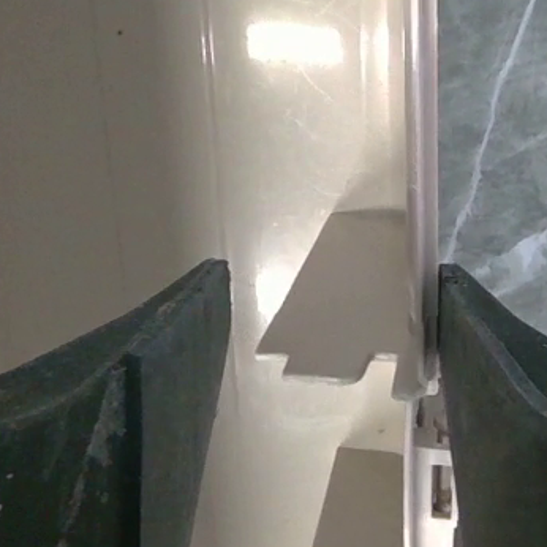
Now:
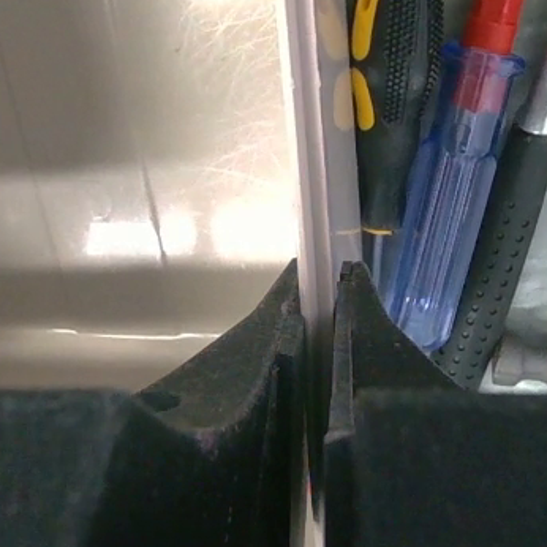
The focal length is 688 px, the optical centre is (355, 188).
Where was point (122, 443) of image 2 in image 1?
on the gripper
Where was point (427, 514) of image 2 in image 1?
on the gripper
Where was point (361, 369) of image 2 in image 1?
on the gripper
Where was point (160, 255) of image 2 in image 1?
out of view
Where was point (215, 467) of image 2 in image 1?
on the gripper
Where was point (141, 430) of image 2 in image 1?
on the gripper
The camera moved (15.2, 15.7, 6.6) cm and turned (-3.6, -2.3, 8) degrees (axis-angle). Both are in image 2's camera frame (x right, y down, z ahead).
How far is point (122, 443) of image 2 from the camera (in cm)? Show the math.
Match in image 1: it moves with the camera, so can't triangulate
Depth ≈ 3.5 cm
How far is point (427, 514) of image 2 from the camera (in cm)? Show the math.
Match in image 1: it moves with the camera, so can't triangulate
Depth ≈ 3.0 cm
